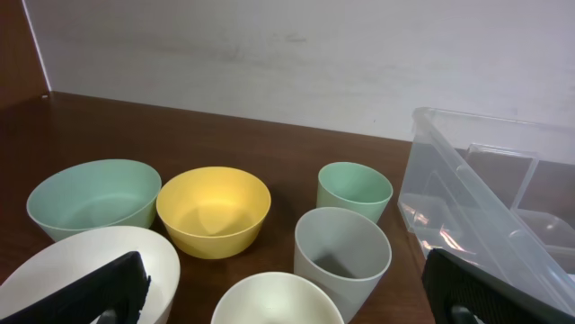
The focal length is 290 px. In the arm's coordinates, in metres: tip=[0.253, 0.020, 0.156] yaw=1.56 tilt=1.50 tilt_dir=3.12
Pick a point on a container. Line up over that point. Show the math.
Container: at (486, 202)
Spot straight below the gripper: below the picture
Gap right in the picture ~ 0.152 m
Gap up in the picture ~ 0.105 m
Picture right, in the arm's axes = (cos(yaw), sin(yaw)) = (cos(1.56), sin(1.56)) = (0.011, 1.000)
Picture up, in the arm's axes = (-sin(yaw), cos(yaw)) = (-1.000, 0.011)
Move = gap right * picture right + gap up * picture up = 0.152 * (0.011, 1.000) + 0.105 * (-1.000, 0.011) = (-0.103, 0.153) m
Target = tip + move = (0.253, 0.020) + (-0.103, 0.153) = (0.150, 0.173) m
Length of the move = sqrt((-0.103)**2 + 0.153**2) = 0.184 m
Lined up before moving (within 0.02 m)? 0.184 >= 0.02, so no
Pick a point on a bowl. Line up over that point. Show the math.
Bowl: at (214, 201)
Spot straight below the gripper: below the picture
Gap right in the picture ~ -0.074 m
Gap up in the picture ~ 0.229 m
Picture right, in the arm's axes = (cos(yaw), sin(yaw)) = (cos(1.56), sin(1.56)) = (0.011, 1.000)
Picture up, in the arm's axes = (-sin(yaw), cos(yaw)) = (-1.000, 0.011)
Move = gap right * picture right + gap up * picture up = -0.074 * (0.011, 1.000) + 0.229 * (-1.000, 0.011) = (-0.230, -0.071) m
Target = tip + move = (0.253, 0.020) + (-0.230, -0.071) = (0.023, -0.051) m
Length of the move = sqrt((-0.230)**2 + (-0.071)**2) = 0.241 m
Lined up before moving (within 0.02 m)? 0.241 >= 0.02, so no
